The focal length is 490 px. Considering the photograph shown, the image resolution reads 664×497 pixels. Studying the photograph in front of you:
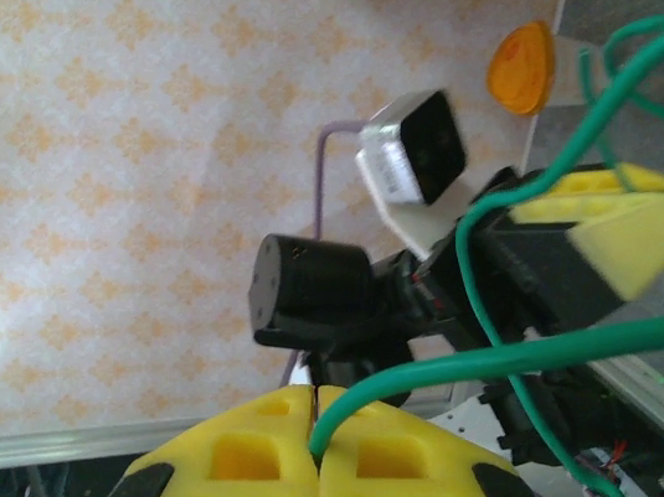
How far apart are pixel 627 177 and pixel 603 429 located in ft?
1.401

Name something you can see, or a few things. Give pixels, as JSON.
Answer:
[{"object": "green cable", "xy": [515, 357]}]

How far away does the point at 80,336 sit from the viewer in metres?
0.707

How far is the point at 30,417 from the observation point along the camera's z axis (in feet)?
2.440

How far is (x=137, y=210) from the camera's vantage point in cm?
65.0

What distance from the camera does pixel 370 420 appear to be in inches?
3.04

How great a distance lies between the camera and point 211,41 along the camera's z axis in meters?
0.586

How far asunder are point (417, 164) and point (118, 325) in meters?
0.633

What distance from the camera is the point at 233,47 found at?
59.6 centimetres

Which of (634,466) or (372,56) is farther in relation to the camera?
(372,56)

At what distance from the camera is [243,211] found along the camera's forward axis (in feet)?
2.258

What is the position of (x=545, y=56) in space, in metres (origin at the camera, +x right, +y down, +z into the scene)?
(0.218, -0.196, 0.488)

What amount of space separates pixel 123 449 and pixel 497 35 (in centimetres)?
84.3

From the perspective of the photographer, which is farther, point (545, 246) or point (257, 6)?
point (257, 6)

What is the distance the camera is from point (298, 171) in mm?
684

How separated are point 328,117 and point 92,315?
443 mm

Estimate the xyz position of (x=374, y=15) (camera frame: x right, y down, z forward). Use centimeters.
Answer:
(5.5, -30.5, 62.0)

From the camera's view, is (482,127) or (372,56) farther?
(482,127)
